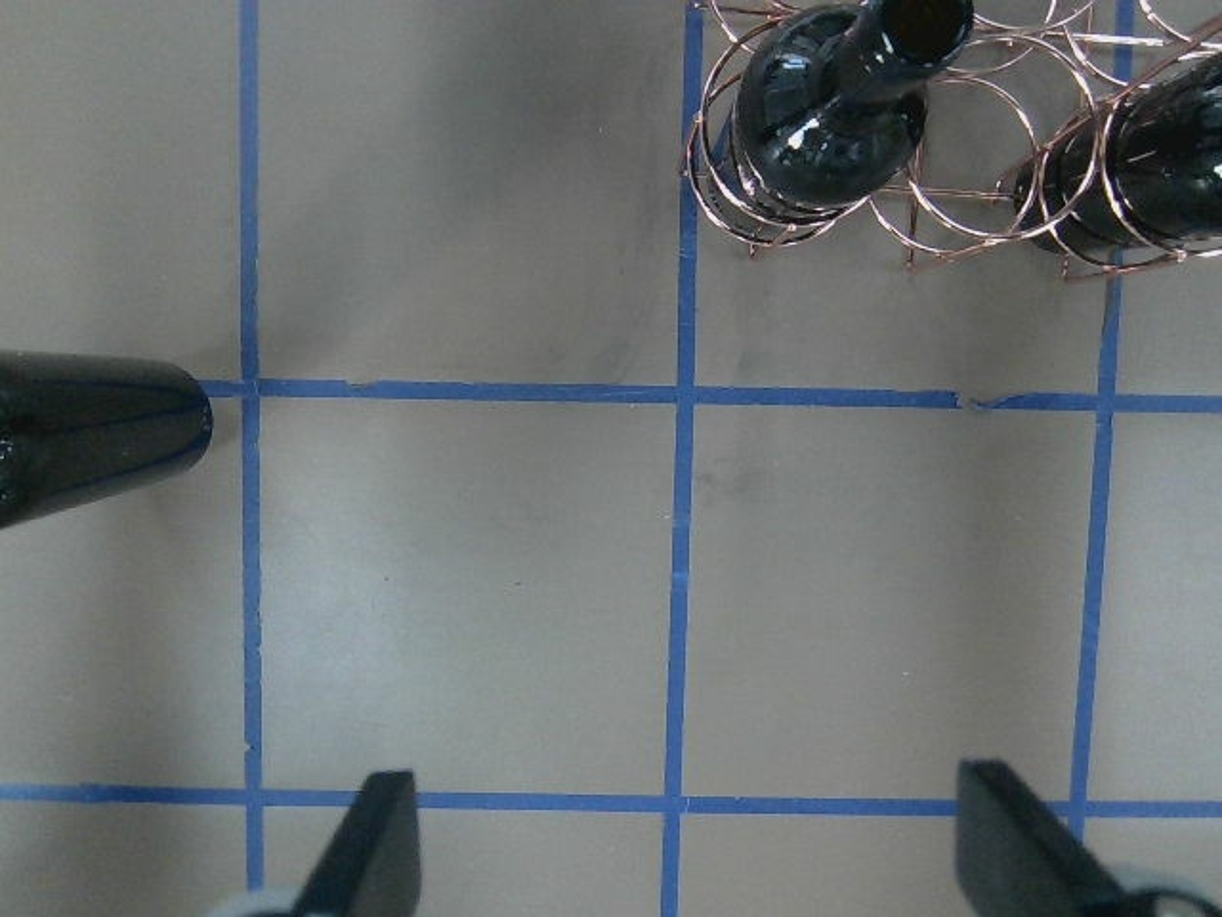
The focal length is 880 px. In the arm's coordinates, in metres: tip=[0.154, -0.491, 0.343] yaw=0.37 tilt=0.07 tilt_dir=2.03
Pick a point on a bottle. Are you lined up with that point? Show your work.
Bottle: pixel (96, 428)
Where the gripper would land: (642, 544)
Error right in the picture ~ -0.231 m
Error up in the picture ~ 0.068 m
Picture right, in the arm's axes = (cos(yaw), sin(yaw)) = (cos(0.37), sin(0.37)) = (0.932, 0.362)
Picture up, in the arm's axes = (-sin(yaw), cos(yaw)) = (-0.362, 0.932)
Move = error right * picture right + error up * picture up = -0.231 * (0.932, 0.362) + 0.068 * (-0.362, 0.932) = (-0.240, -0.020) m
Target = tip + move = (0.154, -0.491) + (-0.240, -0.020) = (-0.086, -0.511) m
Length of the move = sqrt((-0.240)**2 + (-0.020)**2) = 0.241 m
Lined up (within 0.02 m)? 0.241 >= 0.02, so no
